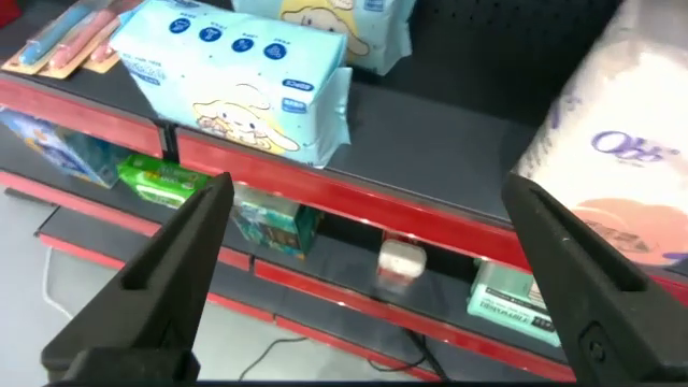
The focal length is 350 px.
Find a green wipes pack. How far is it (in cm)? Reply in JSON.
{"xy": [163, 183], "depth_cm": 68.8}
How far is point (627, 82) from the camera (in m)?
0.20
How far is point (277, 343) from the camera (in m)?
1.12
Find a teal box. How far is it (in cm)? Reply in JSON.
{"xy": [84, 156], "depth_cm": 68.7}
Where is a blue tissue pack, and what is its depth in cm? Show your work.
Position in the image: (240, 75)
Endpoints: (118, 53), (347, 104)
Span in pixels = √((347 − 118)² + (104 − 53)²) = 235 px
True span ≈ 20.7 cm
Distance = focal length × true span / span in pixels = 350 × 20.7 / 235 = 30.8 cm
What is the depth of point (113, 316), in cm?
7.6
